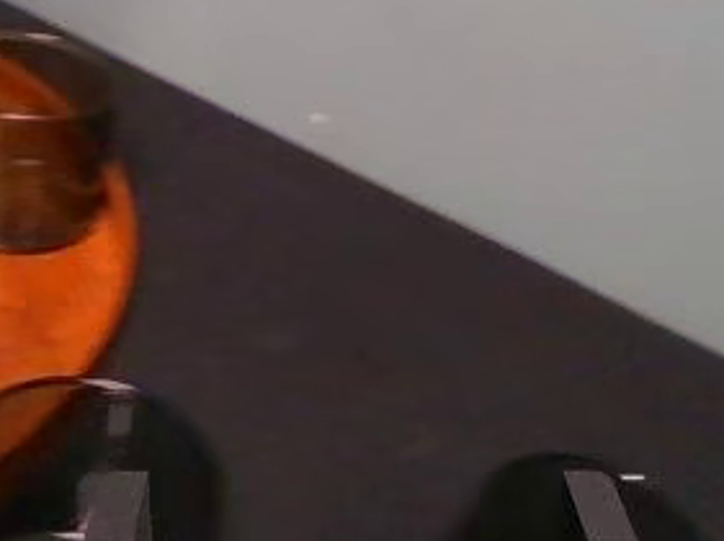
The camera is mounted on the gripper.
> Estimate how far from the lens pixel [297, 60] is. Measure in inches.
19.3 inches.
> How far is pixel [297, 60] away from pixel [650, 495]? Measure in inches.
11.4 inches.
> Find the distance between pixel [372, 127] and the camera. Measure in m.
0.487 metres.
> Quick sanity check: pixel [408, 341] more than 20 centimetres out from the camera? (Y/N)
Y.
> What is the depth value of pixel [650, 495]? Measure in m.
0.276 metres.
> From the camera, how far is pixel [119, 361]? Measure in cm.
34.1 centimetres.
